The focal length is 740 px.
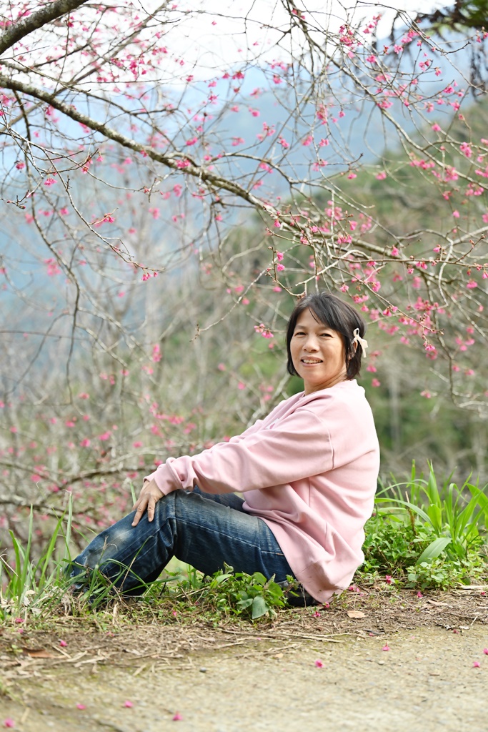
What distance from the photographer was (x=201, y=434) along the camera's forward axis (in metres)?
7.05

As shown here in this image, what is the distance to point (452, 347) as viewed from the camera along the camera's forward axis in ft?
25.6

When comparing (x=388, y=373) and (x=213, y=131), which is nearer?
(x=213, y=131)

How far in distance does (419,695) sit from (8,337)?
252 inches

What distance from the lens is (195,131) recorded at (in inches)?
138

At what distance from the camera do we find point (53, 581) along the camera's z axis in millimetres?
2496

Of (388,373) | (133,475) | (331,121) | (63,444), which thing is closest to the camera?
(331,121)

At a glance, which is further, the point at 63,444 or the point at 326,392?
the point at 63,444

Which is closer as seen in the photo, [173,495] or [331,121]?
[173,495]

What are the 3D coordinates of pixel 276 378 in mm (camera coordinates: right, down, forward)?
(391, 149, 8852)

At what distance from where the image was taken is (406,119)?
10.7ft

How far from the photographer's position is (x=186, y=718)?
1.67 meters

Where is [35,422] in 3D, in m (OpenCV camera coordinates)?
(-2.20, 0.59, 7.86)

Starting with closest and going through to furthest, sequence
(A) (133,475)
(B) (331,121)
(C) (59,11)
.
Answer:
(C) (59,11), (B) (331,121), (A) (133,475)

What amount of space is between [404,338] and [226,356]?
5460mm

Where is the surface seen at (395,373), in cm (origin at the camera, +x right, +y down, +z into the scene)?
(221, 11, 1086)

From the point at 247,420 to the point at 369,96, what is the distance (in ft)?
13.3

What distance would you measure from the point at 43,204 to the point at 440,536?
366cm

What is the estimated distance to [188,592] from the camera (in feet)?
8.40

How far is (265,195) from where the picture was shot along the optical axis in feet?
12.5

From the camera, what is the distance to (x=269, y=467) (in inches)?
91.3

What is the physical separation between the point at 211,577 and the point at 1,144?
226 centimetres

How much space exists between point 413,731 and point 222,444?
1.02 meters
